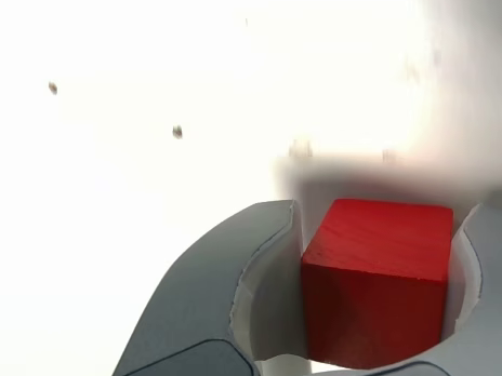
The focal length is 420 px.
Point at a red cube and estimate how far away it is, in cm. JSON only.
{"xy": [373, 264], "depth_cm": 11.0}
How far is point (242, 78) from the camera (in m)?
0.141
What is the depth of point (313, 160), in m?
0.149
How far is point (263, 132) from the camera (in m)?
0.149
